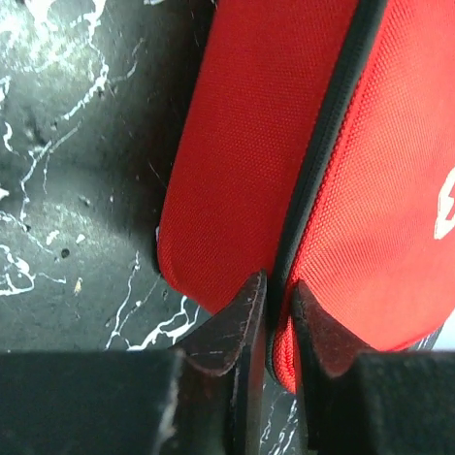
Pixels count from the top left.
From the end effector fingertips to the black strip at pixel column 361, row 36 it is nine centimetres.
